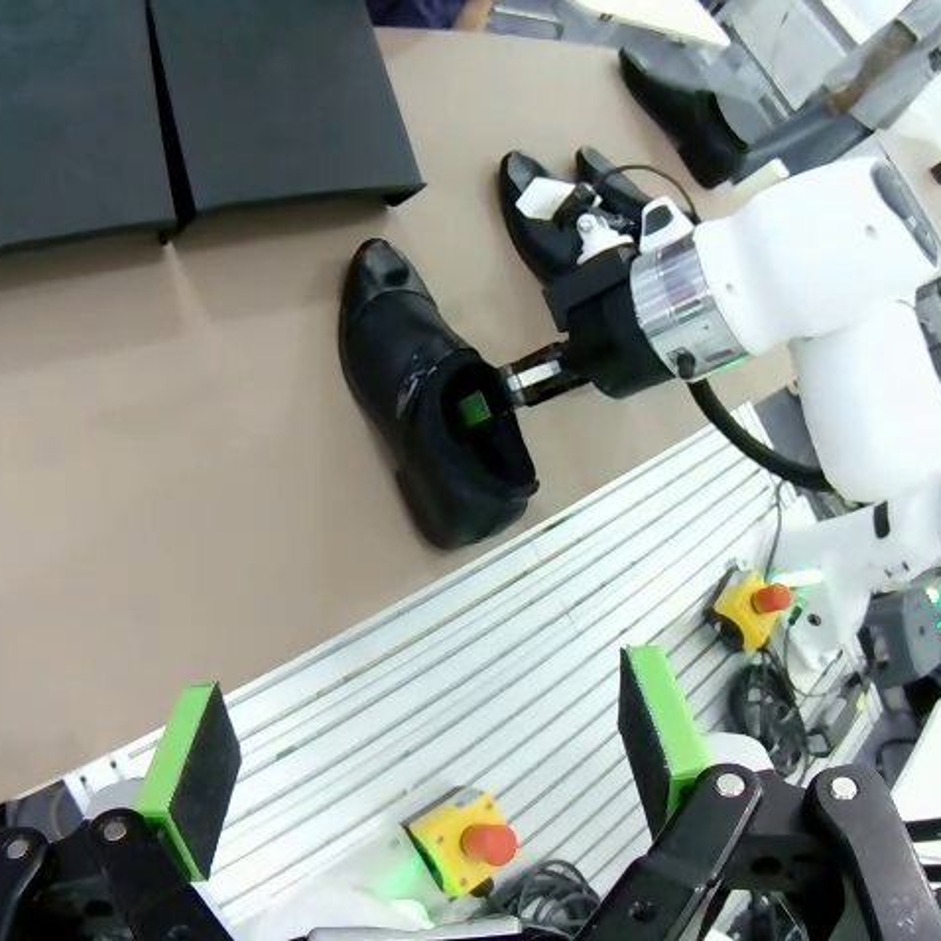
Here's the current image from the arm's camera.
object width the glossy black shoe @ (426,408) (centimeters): 10.4
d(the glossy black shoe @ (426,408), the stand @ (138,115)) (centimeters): 31.4
